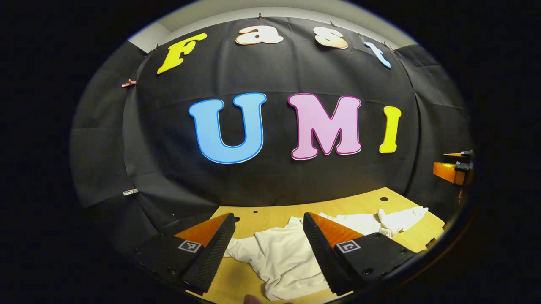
**Question:** Where along the depth axis is the table at column 270, row 213, counting from the camera in m?
**Answer:** 0.662

**Question:** Where along the depth axis is point column 329, row 130, counting from the camera in m?
**Answer:** 0.529

**Question:** Where along the depth axis is point column 178, row 72, counting from the camera in m?
**Answer:** 0.432

**Question:** Where along the depth axis is point column 198, row 212, counting from the camera in m?
**Answer:** 0.692

